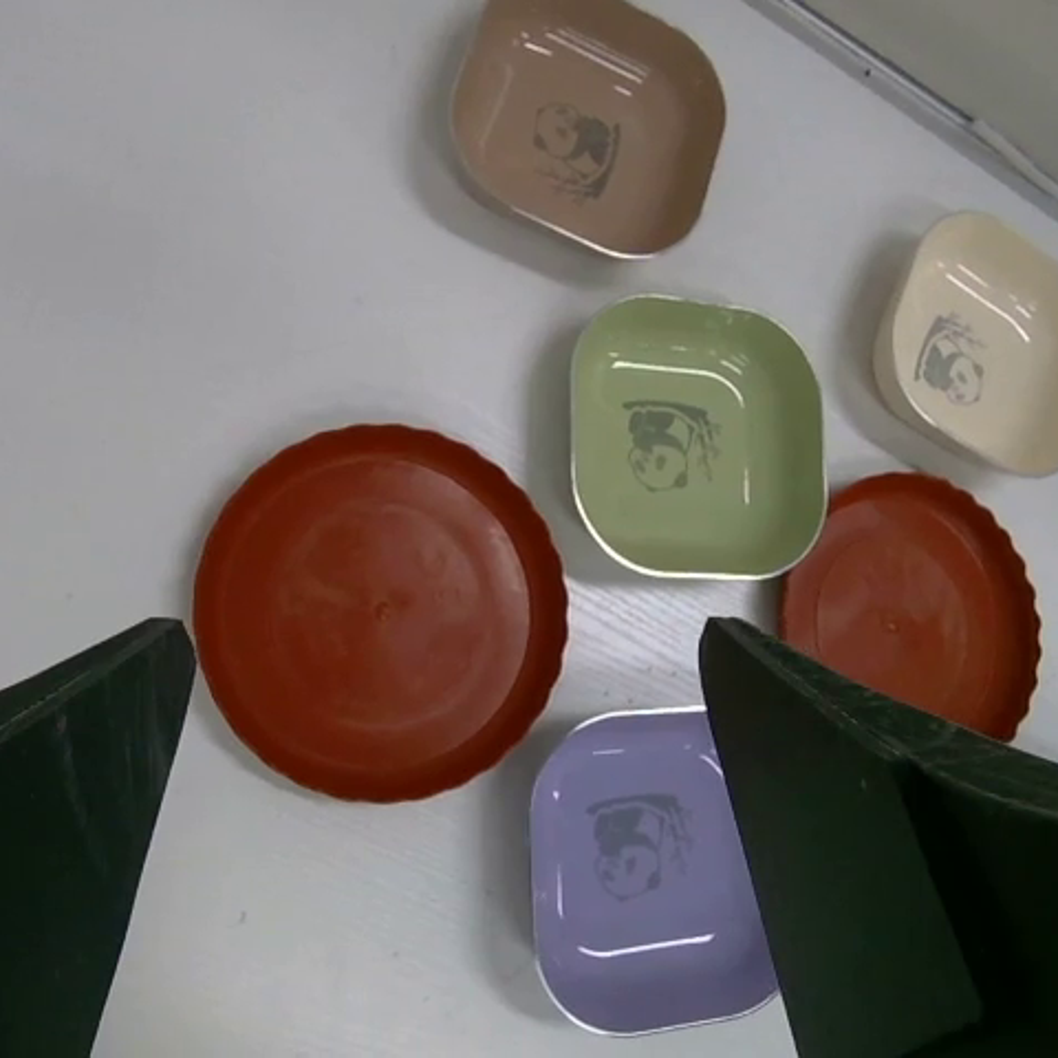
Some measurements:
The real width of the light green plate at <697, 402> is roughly 5.2 in.
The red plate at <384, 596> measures 6.8 in across.
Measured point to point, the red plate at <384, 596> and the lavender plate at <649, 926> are 8.3 in apart.
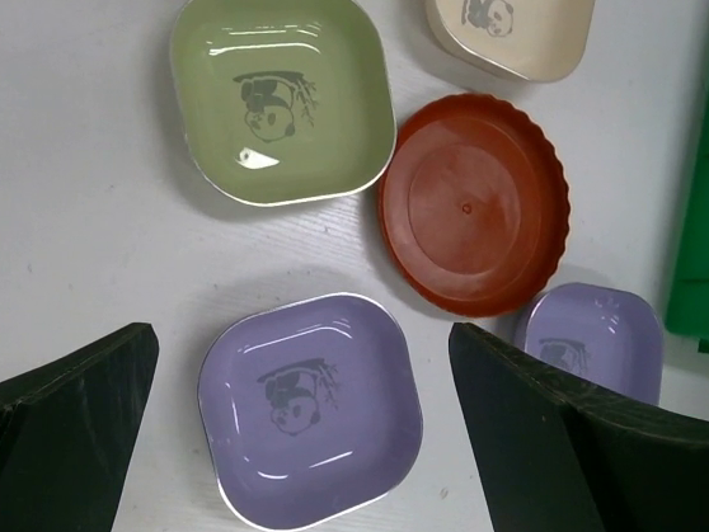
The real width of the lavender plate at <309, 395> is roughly 5.7 in.
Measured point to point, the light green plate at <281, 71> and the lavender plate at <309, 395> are 9.1 in apart.
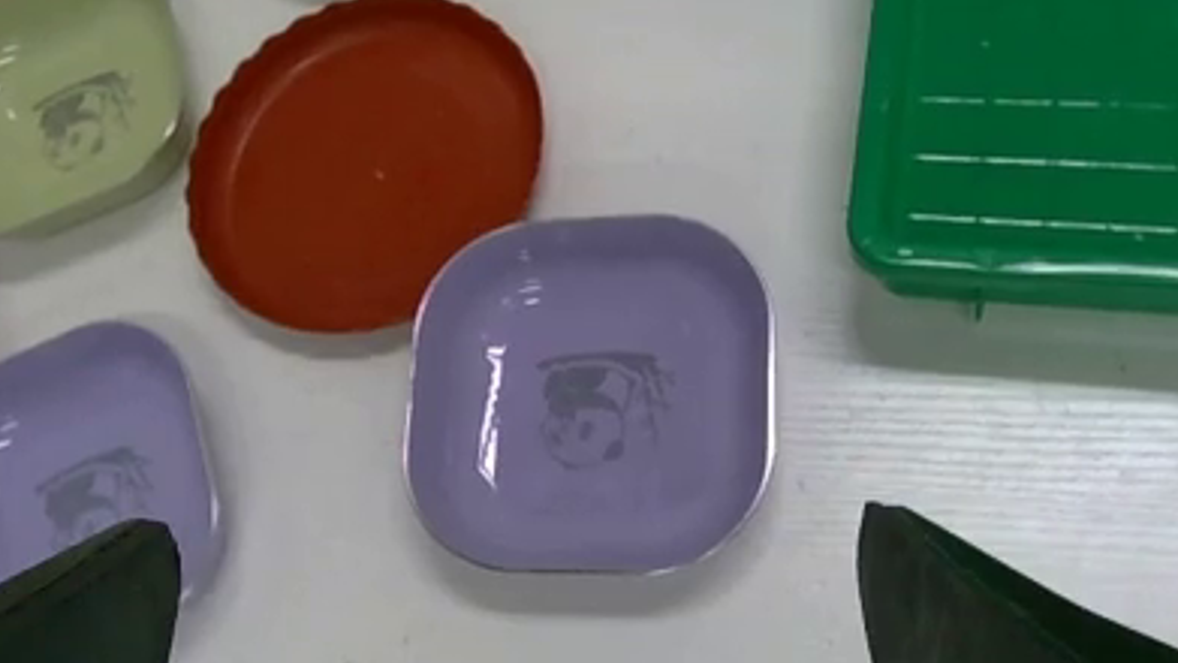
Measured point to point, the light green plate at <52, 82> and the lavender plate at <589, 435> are 13.8 in apart.
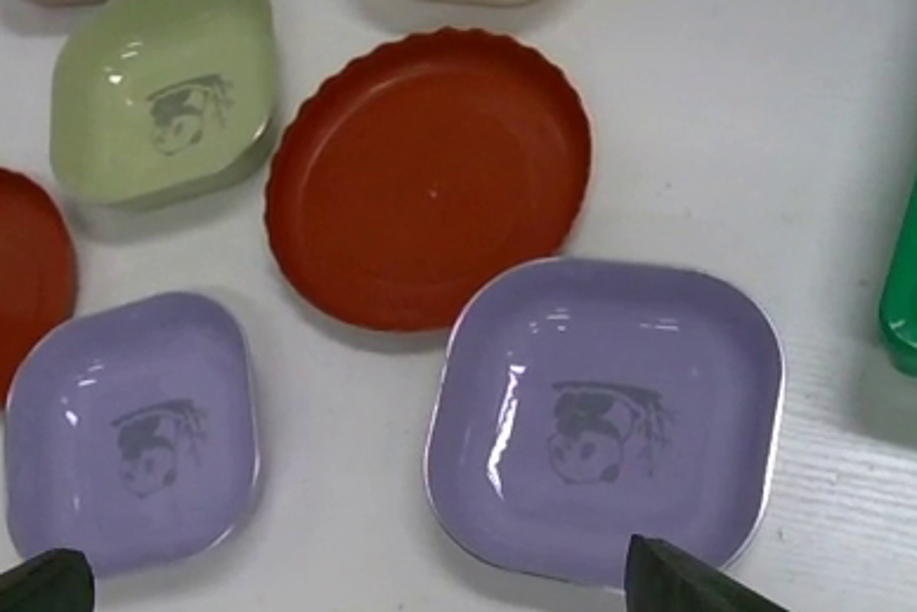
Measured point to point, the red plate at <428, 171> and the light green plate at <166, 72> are 7.6 in apart.
